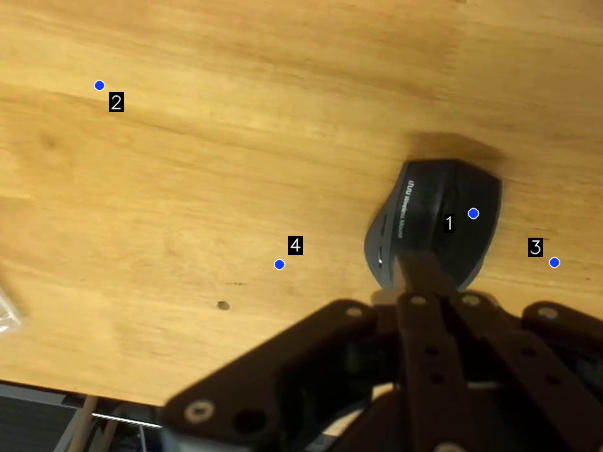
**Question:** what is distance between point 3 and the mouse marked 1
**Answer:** About 9 cm.

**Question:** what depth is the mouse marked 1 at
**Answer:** About 22 cm.

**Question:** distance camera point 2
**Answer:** About 24 cm.

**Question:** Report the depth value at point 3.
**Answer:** About 27 cm.

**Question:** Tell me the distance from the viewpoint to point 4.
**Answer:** About 30 cm.

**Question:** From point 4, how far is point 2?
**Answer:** About 14 cm.

